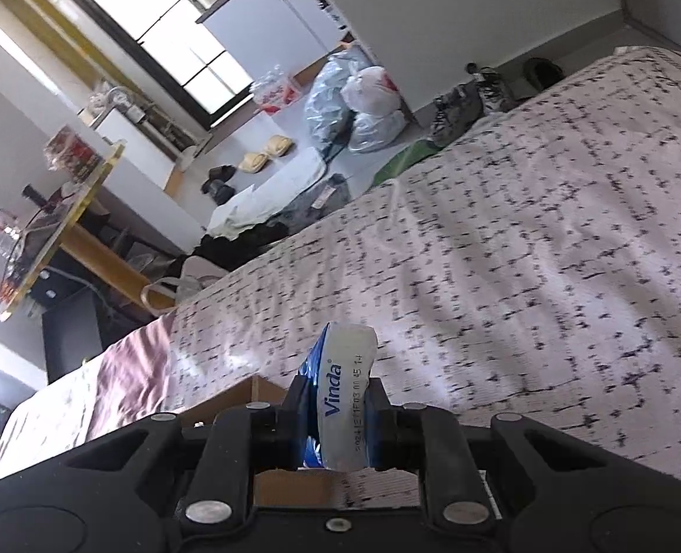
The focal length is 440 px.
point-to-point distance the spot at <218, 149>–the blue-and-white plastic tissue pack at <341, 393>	287cm.
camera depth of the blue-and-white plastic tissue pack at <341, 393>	13cm.
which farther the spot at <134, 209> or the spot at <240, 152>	The spot at <240, 152>.
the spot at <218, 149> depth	274cm.
